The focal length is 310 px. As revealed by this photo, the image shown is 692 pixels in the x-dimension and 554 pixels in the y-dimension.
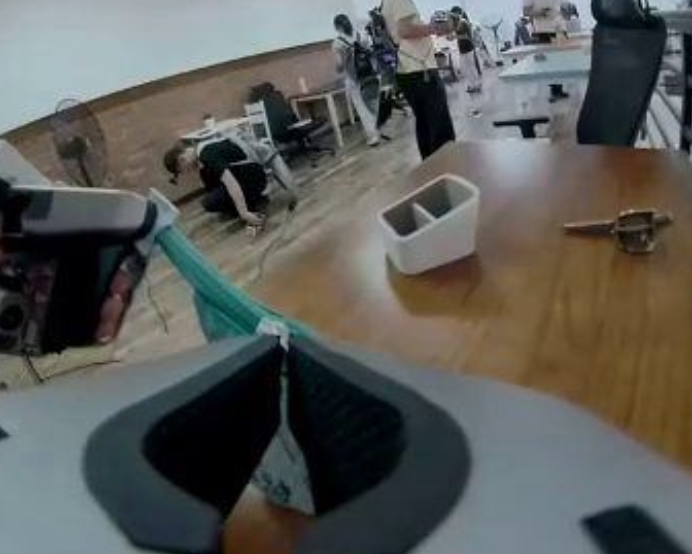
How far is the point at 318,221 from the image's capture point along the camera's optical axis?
2.244m

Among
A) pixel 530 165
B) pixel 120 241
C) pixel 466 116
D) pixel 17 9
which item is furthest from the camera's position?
pixel 466 116

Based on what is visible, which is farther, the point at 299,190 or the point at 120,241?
the point at 299,190

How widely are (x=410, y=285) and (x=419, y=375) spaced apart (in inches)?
12.61

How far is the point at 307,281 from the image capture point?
0.459 metres

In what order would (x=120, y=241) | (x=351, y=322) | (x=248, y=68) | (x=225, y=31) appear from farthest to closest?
1. (x=248, y=68)
2. (x=225, y=31)
3. (x=351, y=322)
4. (x=120, y=241)

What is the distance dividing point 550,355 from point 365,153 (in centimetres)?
327.9

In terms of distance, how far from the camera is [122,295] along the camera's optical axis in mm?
172

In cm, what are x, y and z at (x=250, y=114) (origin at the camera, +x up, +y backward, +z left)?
(183.5, -308.0, 107.0)

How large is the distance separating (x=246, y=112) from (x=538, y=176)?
3.408 meters

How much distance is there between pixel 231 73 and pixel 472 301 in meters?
3.770

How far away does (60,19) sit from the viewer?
1.420 metres

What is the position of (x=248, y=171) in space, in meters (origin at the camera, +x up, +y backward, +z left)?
(0.801, -2.234, 0.757)

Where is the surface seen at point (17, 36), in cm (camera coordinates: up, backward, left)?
(195.3, -122.0, 292.6)

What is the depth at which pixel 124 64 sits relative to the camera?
2069mm

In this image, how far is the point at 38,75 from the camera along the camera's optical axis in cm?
154.1

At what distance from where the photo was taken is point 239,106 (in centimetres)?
316.2

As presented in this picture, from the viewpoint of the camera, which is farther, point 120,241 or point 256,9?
point 256,9

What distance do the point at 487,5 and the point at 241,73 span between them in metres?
5.475

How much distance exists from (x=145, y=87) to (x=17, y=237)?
11.269ft

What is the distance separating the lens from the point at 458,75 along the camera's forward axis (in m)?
4.952

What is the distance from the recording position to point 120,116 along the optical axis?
229.8 centimetres

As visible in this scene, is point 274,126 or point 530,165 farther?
point 274,126
